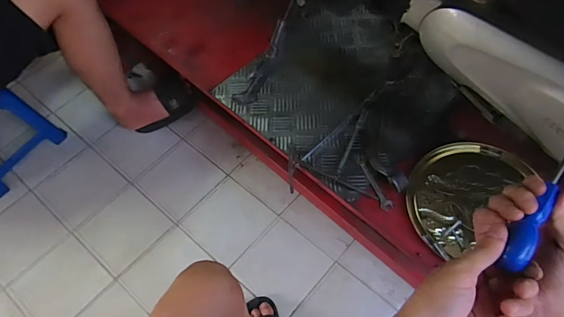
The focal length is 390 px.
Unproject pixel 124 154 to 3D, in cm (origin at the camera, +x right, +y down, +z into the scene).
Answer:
(-46.6, -0.9, 120.7)

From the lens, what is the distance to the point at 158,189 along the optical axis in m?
1.13

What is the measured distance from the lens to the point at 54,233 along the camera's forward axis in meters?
1.07

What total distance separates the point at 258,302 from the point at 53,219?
0.61 m

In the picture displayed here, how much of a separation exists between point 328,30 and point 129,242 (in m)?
0.75

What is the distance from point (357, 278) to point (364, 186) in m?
0.32

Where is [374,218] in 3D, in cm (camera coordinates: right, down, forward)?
(16.7, 10.9, 69.3)

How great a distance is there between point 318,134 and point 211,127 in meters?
0.51

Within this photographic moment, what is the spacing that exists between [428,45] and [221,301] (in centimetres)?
44.5

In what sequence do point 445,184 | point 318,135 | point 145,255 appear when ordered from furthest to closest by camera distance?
1. point 145,255
2. point 318,135
3. point 445,184

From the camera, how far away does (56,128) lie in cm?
126.1

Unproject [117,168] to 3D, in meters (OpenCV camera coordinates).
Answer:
(-0.478, 0.033, 1.177)

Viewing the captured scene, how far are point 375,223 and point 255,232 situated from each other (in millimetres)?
424

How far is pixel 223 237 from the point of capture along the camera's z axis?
3.407 ft

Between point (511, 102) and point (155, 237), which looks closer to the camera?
point (511, 102)

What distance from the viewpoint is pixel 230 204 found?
3.588ft

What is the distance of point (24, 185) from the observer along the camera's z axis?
116.7 centimetres

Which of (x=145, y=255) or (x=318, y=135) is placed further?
(x=145, y=255)

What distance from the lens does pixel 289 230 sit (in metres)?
1.02

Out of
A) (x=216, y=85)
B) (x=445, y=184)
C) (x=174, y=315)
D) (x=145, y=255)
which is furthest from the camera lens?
(x=145, y=255)

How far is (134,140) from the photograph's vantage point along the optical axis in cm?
123.3

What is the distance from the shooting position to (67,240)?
1060 mm
